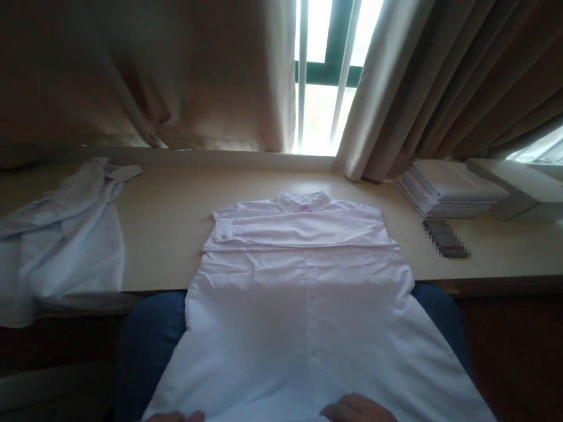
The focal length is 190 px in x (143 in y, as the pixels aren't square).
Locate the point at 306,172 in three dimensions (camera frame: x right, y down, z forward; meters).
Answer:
(0.114, -0.235, 0.844)

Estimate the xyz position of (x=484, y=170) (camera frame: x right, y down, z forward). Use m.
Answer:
(0.760, -0.207, 0.580)

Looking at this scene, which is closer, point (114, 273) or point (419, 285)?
point (419, 285)

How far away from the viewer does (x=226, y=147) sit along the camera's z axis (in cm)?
81.3

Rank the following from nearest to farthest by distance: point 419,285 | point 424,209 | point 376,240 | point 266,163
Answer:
point 419,285, point 376,240, point 424,209, point 266,163

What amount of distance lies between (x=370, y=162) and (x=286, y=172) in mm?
388

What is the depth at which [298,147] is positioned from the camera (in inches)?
31.66

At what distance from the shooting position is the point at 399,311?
340 millimetres

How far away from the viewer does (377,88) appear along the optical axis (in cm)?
46.5

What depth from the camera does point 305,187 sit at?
0.905 metres

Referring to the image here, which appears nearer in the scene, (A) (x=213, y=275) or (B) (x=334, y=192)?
(A) (x=213, y=275)

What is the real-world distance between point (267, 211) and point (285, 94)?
0.493 metres

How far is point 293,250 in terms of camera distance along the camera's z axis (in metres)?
0.468

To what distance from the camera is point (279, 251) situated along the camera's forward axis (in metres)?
0.469

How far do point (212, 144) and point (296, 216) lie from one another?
56.2 centimetres

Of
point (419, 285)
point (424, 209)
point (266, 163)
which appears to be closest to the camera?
point (419, 285)

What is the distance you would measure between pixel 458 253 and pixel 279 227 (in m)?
0.485

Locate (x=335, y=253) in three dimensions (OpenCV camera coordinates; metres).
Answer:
(0.135, 0.144, 0.451)

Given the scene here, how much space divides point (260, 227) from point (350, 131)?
0.521 m

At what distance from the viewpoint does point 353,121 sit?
0.581 meters

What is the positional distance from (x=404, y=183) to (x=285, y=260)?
1.940 ft

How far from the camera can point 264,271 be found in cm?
43.2
